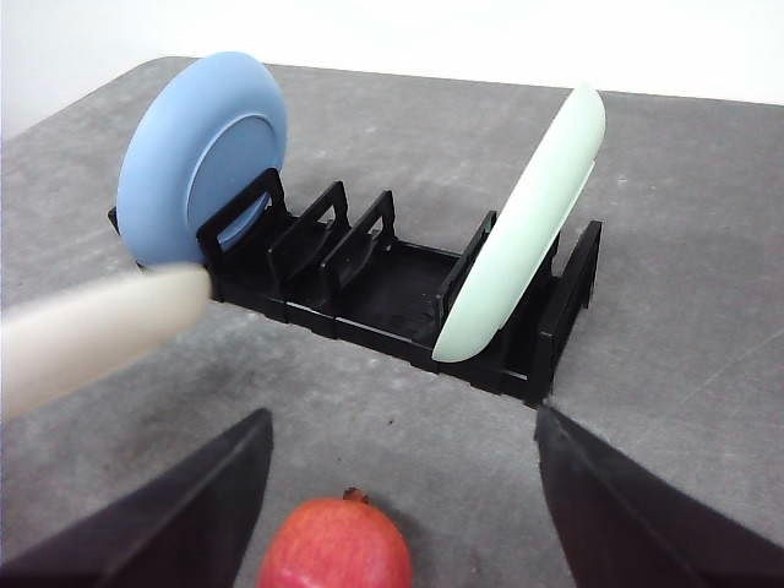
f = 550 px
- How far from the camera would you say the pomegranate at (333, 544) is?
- 26.1 cm.
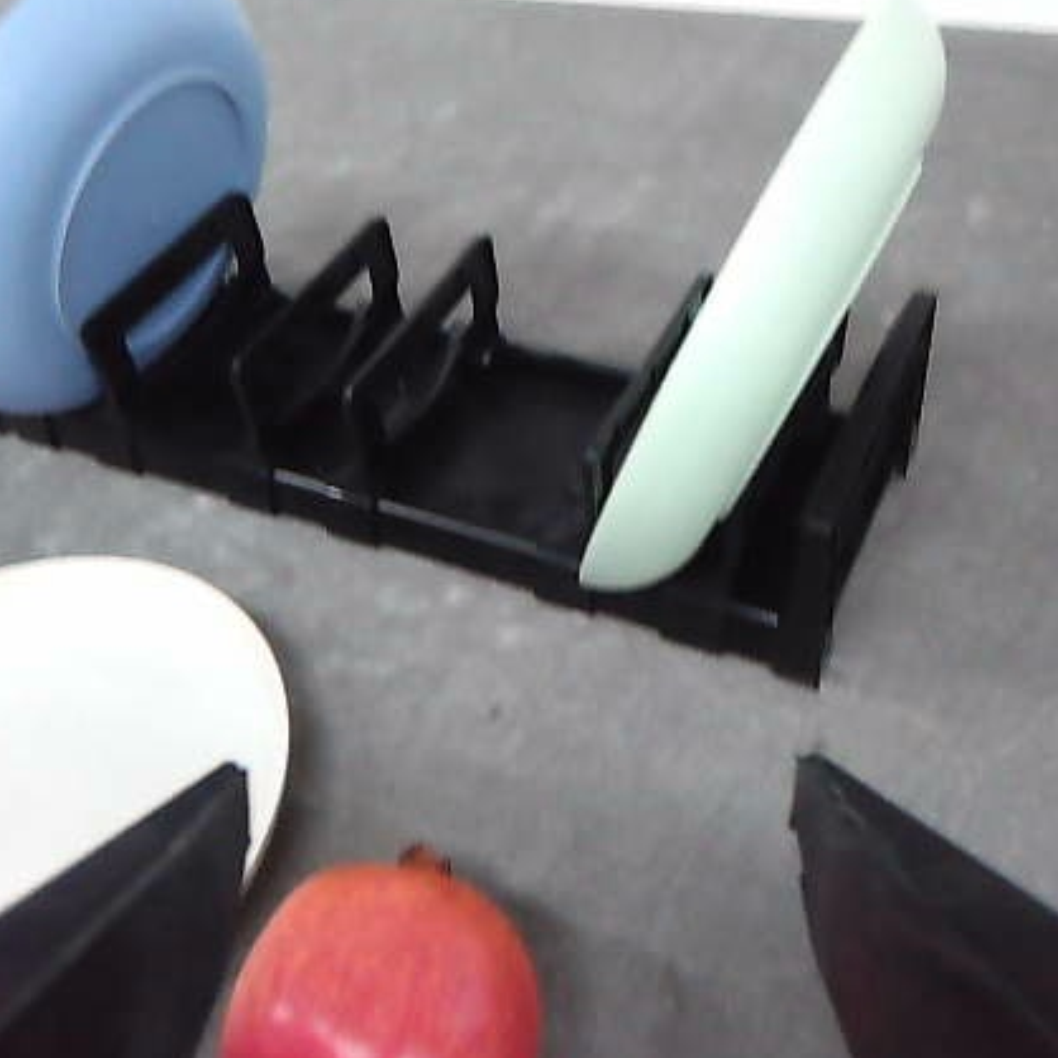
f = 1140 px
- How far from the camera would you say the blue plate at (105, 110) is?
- 40.4 cm.
